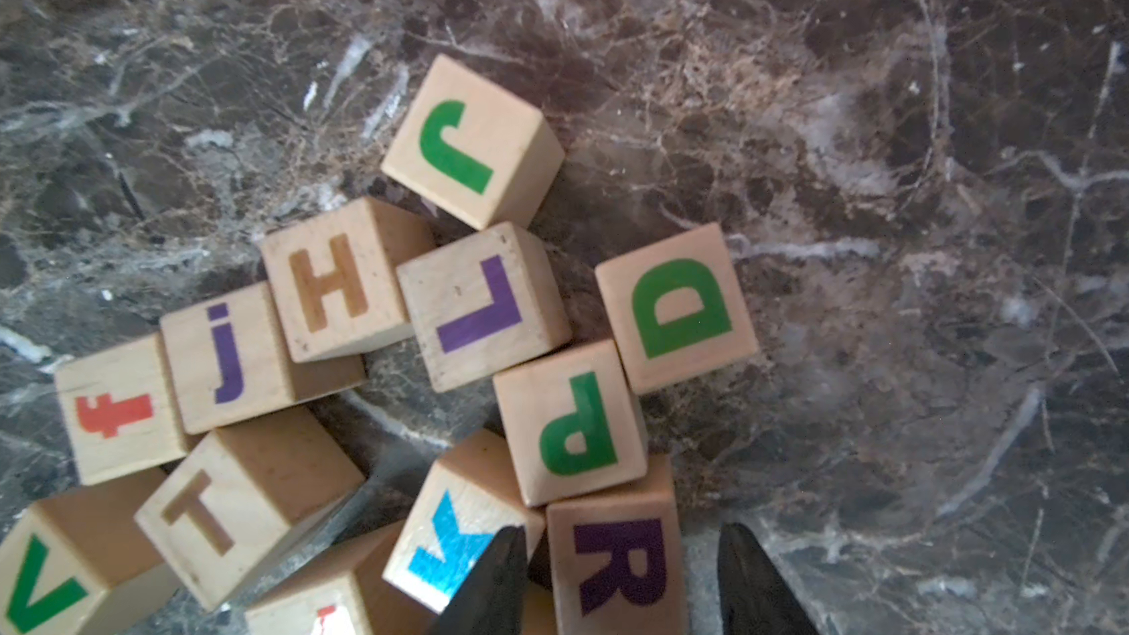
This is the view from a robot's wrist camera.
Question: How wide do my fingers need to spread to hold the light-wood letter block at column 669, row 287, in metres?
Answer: 0.029

